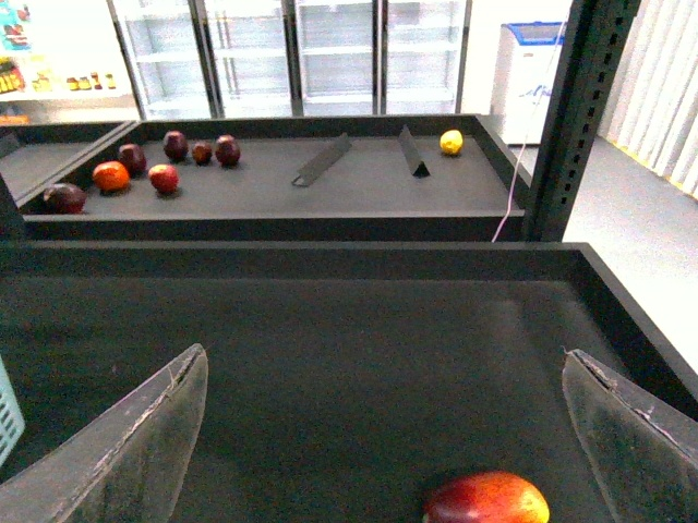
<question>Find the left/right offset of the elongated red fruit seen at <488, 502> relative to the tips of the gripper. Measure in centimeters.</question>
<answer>Relative to the jaws, the side-to-side position of the elongated red fruit seen at <488, 502> is 12 cm to the right.</answer>
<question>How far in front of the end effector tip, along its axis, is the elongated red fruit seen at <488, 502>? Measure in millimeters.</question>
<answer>Along the gripper's pointing direction, the elongated red fruit seen at <488, 502> lies ahead of the fingertips by 164 mm.</answer>
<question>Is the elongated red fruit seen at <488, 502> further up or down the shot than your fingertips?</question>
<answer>In the shot, the elongated red fruit seen at <488, 502> appears further down.</answer>
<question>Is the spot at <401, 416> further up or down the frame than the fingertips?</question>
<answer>The spot at <401, 416> is further down in the frame.</answer>
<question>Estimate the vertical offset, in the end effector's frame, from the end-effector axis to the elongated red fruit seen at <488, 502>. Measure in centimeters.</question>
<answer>For the arm to point straight at the elongated red fruit seen at <488, 502>, its up/down shift in the gripper's own frame is 32 cm down.</answer>
